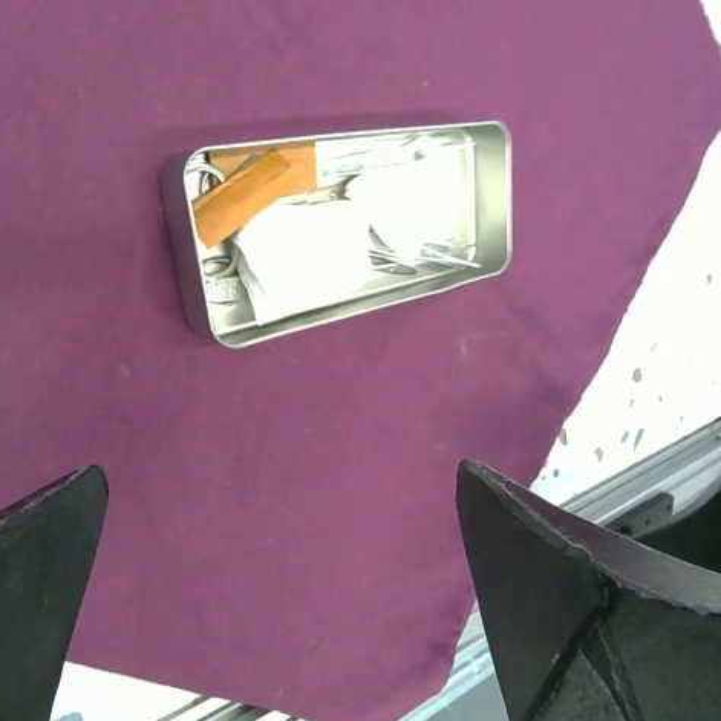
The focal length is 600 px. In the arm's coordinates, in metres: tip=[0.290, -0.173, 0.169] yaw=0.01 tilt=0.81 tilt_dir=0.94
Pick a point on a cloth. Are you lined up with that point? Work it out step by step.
Cloth: at (3, 336)
Where the gripper would land if it went straight down: (116, 364)
Gap right in the picture ≈ -0.045 m
Gap up in the picture ≈ 0.017 m
Picture right, in the arm's axes = (cos(yaw), sin(yaw)) = (cos(0.01), sin(0.01)) = (1.000, 0.010)
Picture up, in the arm's axes = (-sin(yaw), cos(yaw)) = (-0.010, 1.000)
Move = gap right * picture right + gap up * picture up = -0.045 * (1.000, 0.010) + 0.017 * (-0.010, 1.000) = (-0.045, 0.017) m
New position = tip + move = (0.290, -0.173) + (-0.045, 0.017) = (0.245, -0.156) m
Distance to move = sqrt((-0.045)^2 + 0.017^2) = 0.048 m
Lined up (within 0.02 m)? 0.048 >= 0.02, so no
